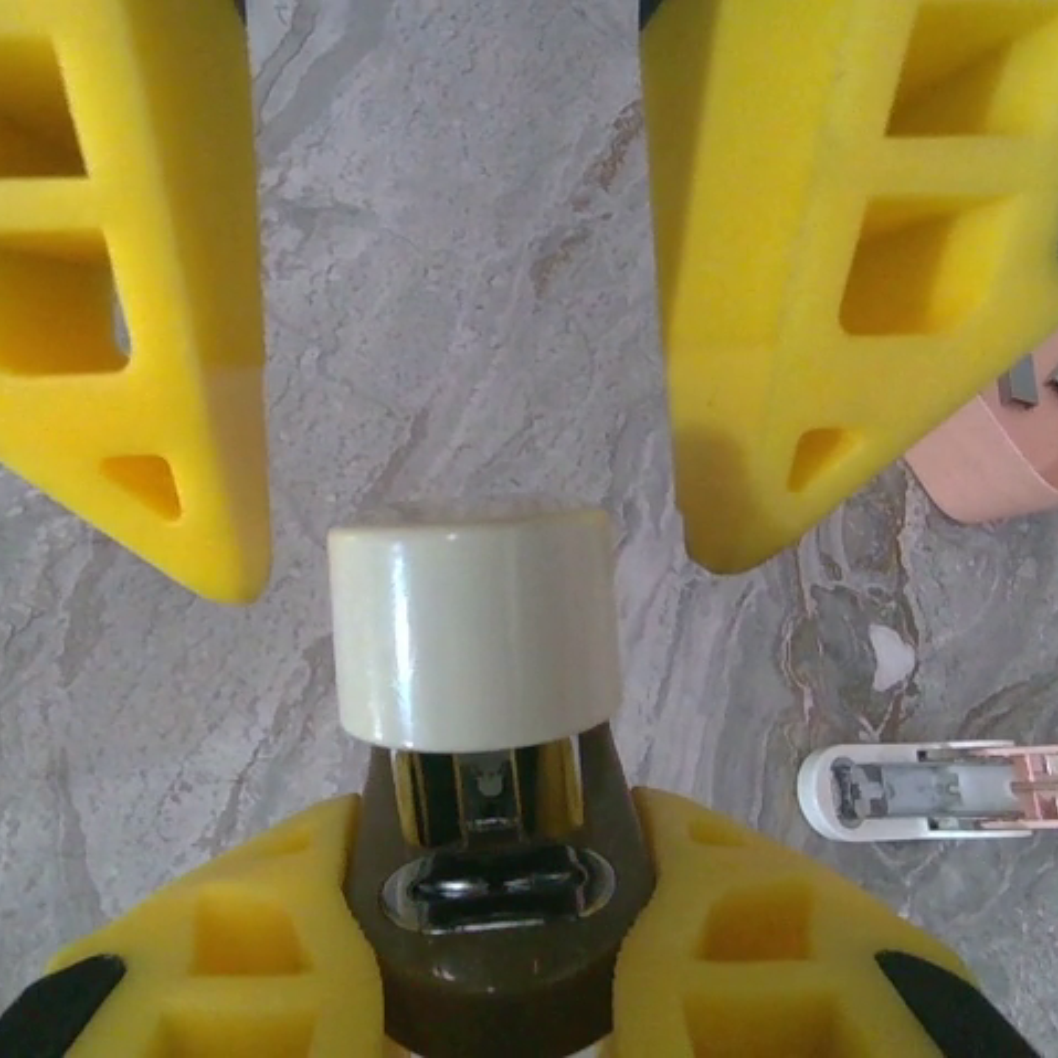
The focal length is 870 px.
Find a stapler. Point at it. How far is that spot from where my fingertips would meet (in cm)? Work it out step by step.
Where the fingertips would meet: at (494, 855), depth: about 9.3 cm
Stapler: at (1012, 789), depth: about 24.9 cm
Ahead = object depth - fingertip depth = 24.9 - 9.3 = 15.6 cm
Right of the fingertips: about 15.3 cm
Down from the fingertips: about 4.1 cm
Total distance = sqrt(ahead^2 + right^2 + down^2) = sqrt(15.6^2 + 15.3^2 + 4.1^2) = 22.2 cm
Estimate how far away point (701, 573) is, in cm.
26.4
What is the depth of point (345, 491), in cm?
23.8
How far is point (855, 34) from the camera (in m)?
0.051
